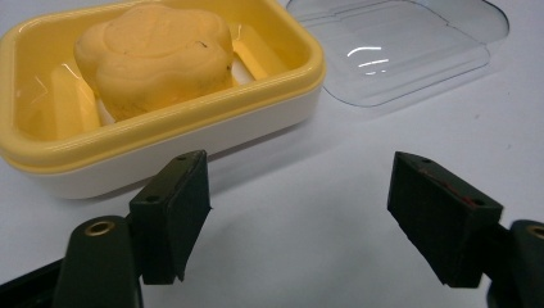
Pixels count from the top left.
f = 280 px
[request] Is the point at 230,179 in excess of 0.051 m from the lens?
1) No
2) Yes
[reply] 2
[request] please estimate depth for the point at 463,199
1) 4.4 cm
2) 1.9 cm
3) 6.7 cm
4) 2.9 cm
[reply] 3
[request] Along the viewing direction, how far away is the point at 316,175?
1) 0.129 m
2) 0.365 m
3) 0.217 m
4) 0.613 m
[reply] 1
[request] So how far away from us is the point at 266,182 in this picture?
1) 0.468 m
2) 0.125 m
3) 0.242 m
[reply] 2
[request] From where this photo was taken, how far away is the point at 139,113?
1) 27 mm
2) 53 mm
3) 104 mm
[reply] 3
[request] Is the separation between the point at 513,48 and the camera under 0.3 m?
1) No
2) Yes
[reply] 2
